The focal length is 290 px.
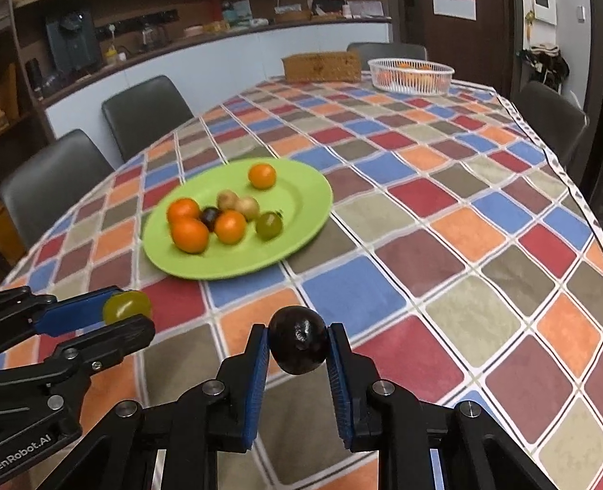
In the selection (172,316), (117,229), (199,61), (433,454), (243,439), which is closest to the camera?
(243,439)

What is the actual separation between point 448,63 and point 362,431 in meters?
2.463

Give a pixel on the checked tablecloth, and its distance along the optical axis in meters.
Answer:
[459,229], 0.277 meters

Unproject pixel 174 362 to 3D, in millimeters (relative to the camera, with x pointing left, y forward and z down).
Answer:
(100, 204, 92)

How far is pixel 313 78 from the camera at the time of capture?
861 millimetres

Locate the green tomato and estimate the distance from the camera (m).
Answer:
(126, 304), 0.127 m

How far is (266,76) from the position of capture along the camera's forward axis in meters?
1.850

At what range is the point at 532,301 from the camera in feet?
0.656

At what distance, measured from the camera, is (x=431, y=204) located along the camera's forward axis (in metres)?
0.314

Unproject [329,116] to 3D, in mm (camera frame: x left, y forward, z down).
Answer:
(-59, 570, -267)

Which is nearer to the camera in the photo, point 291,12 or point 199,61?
point 199,61

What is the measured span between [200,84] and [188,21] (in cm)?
81.0

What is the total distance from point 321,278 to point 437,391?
0.441 feet

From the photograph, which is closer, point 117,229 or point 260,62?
point 117,229

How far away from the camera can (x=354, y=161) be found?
40.6cm

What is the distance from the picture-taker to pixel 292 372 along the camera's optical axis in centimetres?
11.0

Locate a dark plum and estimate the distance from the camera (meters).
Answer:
(297,339), 0.104 meters

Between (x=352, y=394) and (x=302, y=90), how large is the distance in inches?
34.79

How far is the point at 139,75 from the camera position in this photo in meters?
0.959

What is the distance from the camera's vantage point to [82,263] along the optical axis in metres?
0.314
